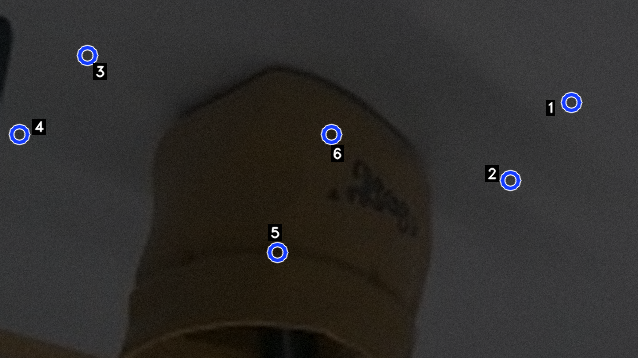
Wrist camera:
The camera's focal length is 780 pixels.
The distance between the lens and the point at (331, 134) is 21.4 cm.
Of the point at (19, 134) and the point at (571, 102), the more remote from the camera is the point at (19, 134).
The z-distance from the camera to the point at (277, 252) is 19.2 cm.
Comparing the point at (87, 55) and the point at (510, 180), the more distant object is the point at (510, 180).
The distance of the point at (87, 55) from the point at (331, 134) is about 7.1 cm.
